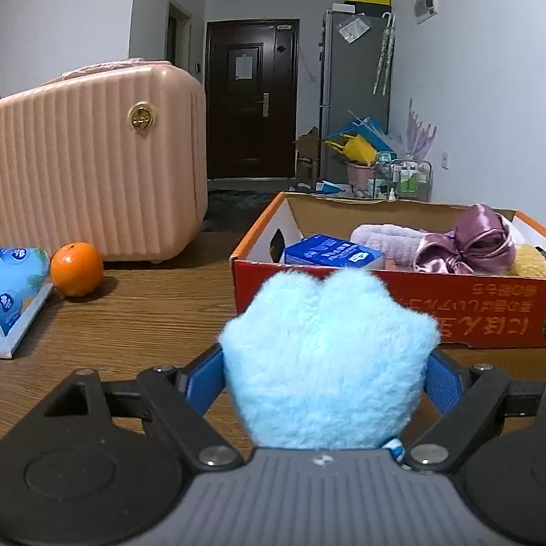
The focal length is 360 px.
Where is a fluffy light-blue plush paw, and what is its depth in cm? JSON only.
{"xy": [329, 354], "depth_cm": 12.3}
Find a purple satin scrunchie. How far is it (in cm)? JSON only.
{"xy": [465, 245], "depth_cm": 30.0}
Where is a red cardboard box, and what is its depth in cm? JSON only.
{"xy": [462, 309], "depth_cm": 26.4}
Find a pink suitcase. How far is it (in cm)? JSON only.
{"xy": [94, 170], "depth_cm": 33.8}
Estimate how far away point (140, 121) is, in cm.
32.7
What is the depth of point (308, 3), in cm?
370.1
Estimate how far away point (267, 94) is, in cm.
420.8
